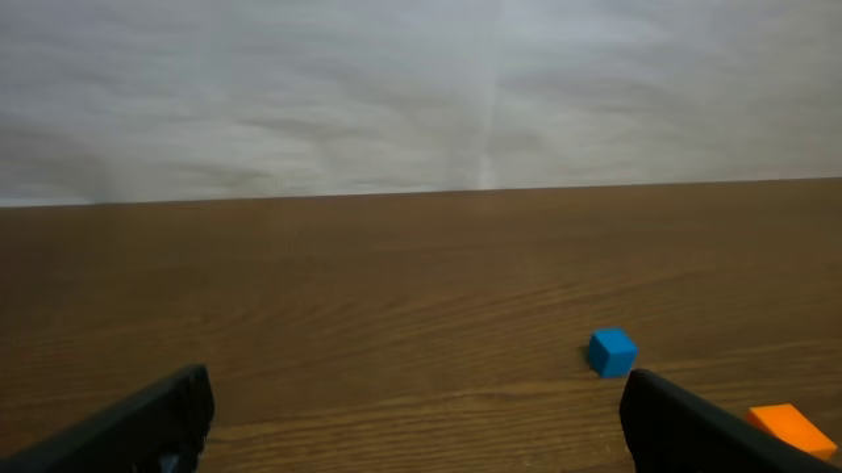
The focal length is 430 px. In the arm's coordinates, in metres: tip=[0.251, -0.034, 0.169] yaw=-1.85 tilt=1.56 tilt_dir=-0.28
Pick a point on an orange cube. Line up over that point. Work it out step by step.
Orange cube: pixel (793, 427)
Going straight down, the gripper lands: below the picture
Error right in the picture ≈ 0.205 m
Error up in the picture ≈ 0.097 m
Picture right, in the arm's axes = (cos(yaw), sin(yaw)) = (cos(-1.85), sin(-1.85)) = (-0.276, -0.961)
Picture up, in the arm's axes = (-sin(yaw), cos(yaw)) = (0.961, -0.276)
Move = error right * picture right + error up * picture up = 0.205 * (-0.276, -0.961) + 0.097 * (0.961, -0.276) = (0.037, -0.224) m
Goal = tip + move = (0.251, -0.034) + (0.037, -0.224) = (0.288, -0.258) m
Length of the move = sqrt(0.037^2 + (-0.224)^2) = 0.227 m
Lined up to begin with (within 0.02 m)? 0.227 >= 0.02, so no
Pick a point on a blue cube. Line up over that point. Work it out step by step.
Blue cube: pixel (612, 354)
Going straight down, the gripper lands: below the picture
Error right in the picture ≈ 0.154 m
Error up in the picture ≈ 0.194 m
Picture right, in the arm's axes = (cos(yaw), sin(yaw)) = (cos(-1.85), sin(-1.85)) = (-0.276, -0.961)
Picture up, in the arm's axes = (-sin(yaw), cos(yaw)) = (0.961, -0.276)
Move = error right * picture right + error up * picture up = 0.154 * (-0.276, -0.961) + 0.194 * (0.961, -0.276) = (0.144, -0.202) m
Goal = tip + move = (0.251, -0.034) + (0.144, -0.202) = (0.395, -0.236) m
Length of the move = sqrt(0.144^2 + (-0.202)^2) = 0.248 m
Lined up to begin with (within 0.02 m)? 0.248 >= 0.02, so no
